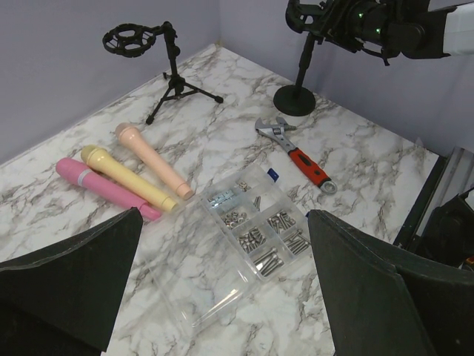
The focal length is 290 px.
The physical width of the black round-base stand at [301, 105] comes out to four inches.
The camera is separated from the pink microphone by twenty-two inches.
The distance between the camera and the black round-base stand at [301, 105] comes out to twenty-nine inches.
